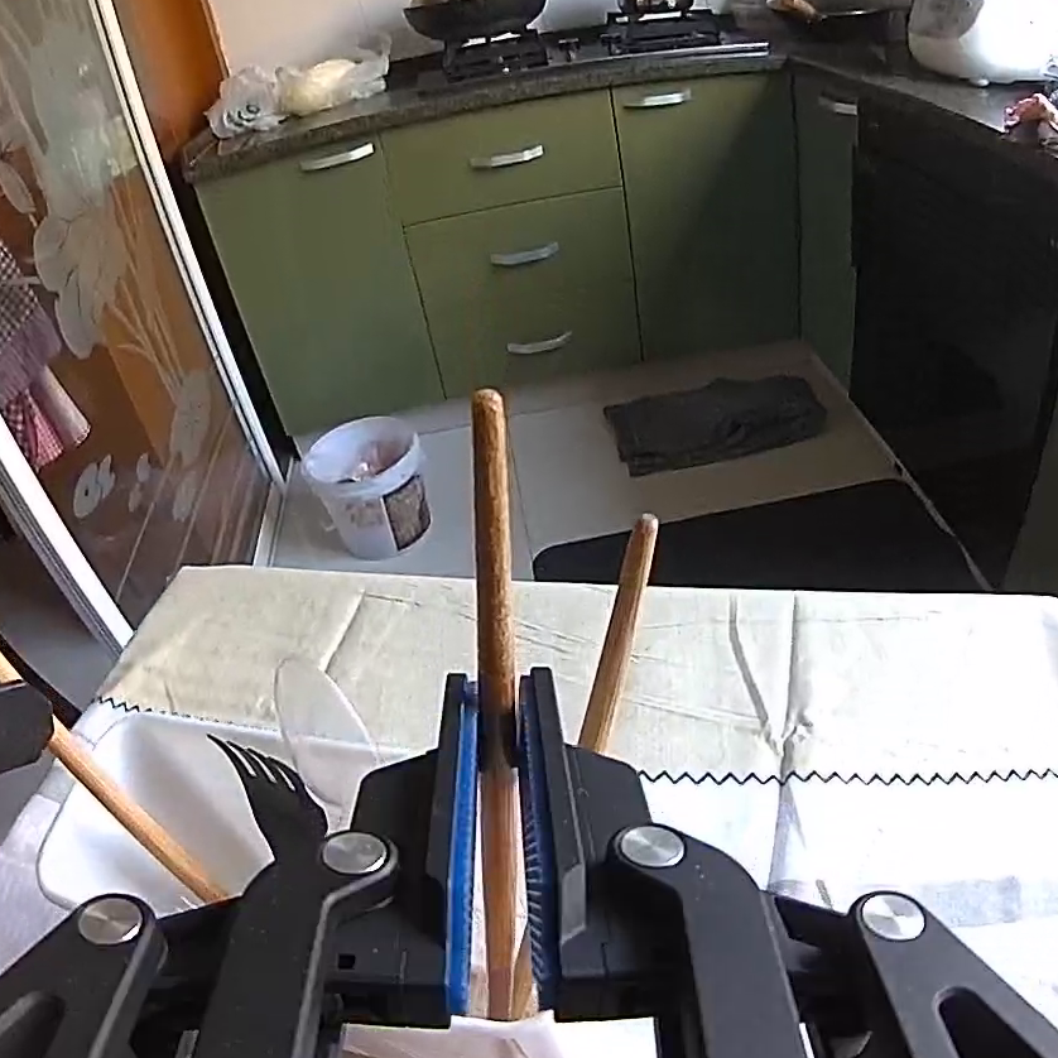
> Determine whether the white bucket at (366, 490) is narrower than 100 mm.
No.
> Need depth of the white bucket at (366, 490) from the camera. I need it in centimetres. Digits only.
147.5
